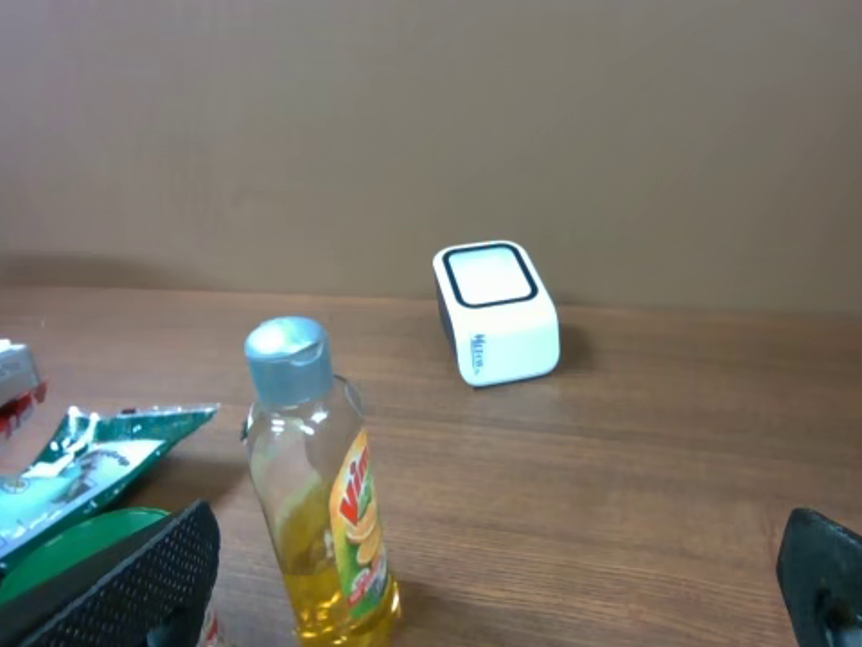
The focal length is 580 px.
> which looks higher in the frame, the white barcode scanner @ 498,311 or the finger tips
The white barcode scanner @ 498,311.
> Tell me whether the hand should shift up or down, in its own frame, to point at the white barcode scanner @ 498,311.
Down.
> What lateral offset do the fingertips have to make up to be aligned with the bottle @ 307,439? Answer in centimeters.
Left: 7.5 centimeters.
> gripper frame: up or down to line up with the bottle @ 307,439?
Down.
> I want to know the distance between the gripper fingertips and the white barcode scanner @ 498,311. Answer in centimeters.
39.0 centimeters.
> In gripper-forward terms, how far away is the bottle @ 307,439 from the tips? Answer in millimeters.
115 millimeters.
